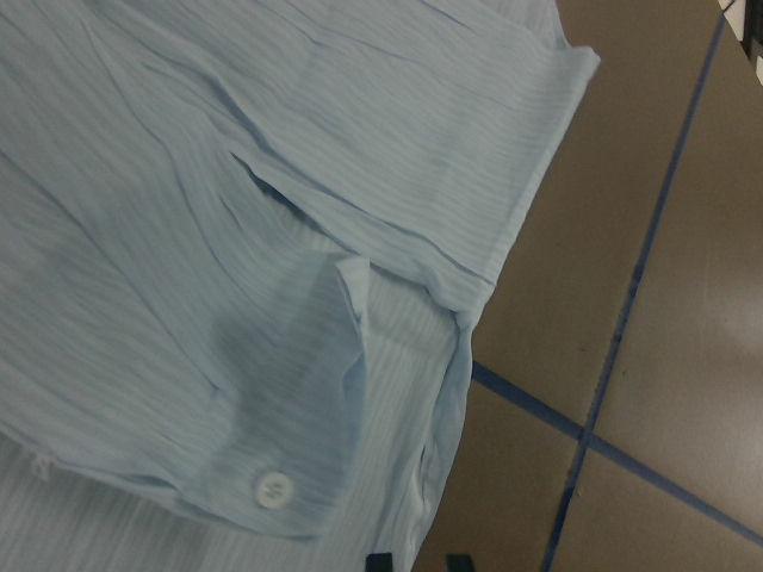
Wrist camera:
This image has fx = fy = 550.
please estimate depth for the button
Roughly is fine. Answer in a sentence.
The distance between the lens and the button is 24 cm.
